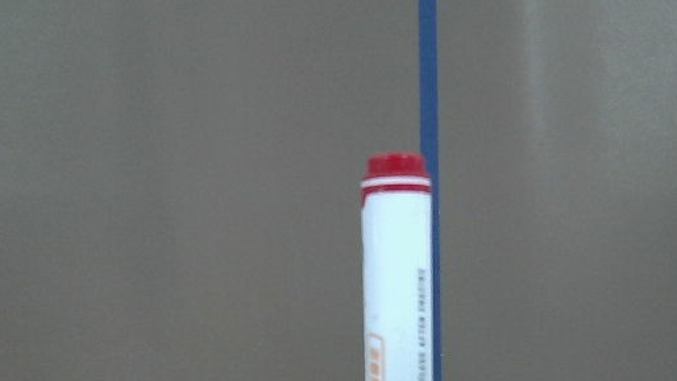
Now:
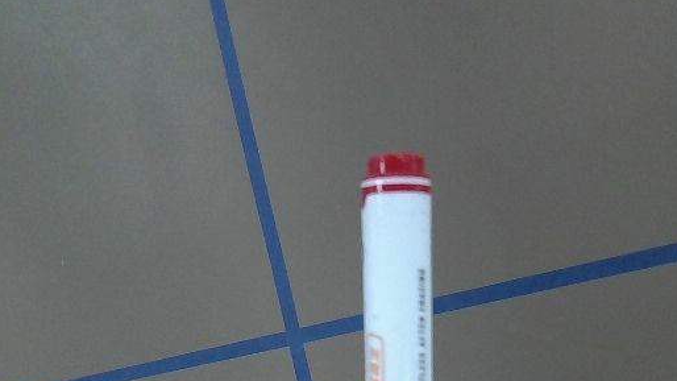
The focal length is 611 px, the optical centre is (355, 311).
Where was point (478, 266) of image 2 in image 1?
out of view
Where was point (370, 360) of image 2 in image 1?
moved
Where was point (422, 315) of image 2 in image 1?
moved
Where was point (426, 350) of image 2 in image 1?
moved
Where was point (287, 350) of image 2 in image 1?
out of view
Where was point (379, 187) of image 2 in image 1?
moved
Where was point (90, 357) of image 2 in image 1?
out of view
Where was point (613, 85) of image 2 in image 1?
out of view
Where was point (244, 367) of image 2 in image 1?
out of view
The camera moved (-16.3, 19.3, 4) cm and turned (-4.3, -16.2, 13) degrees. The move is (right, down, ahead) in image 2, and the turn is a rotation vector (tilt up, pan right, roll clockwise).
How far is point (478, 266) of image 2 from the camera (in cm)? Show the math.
In image 1: out of view, so can't triangulate
Depth by eye ≈ 36.4 cm
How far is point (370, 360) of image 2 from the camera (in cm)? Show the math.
In image 1: it moved, so can't triangulate
Depth by eye ≈ 12.6 cm
